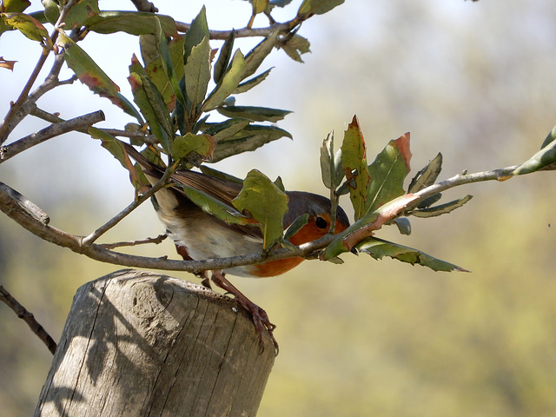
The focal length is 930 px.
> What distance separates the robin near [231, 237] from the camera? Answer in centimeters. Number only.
46.4
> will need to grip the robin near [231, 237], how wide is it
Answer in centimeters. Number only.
5.2
